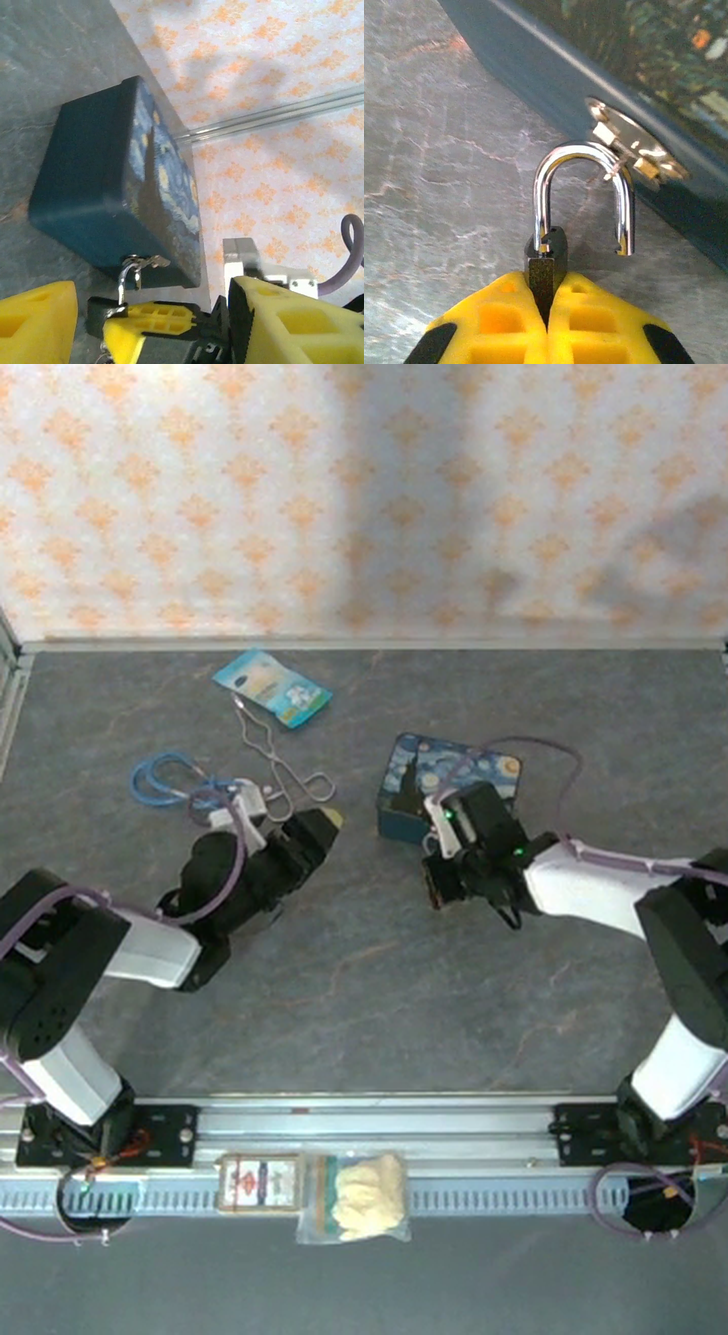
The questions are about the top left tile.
depth of the tin seen at [89, 163]
Give it in millimetres.
About 198 mm
Give the lateral move that would center the gripper on the tin seen at [89, 163]. Give it in millimetres.
Left: 44 mm
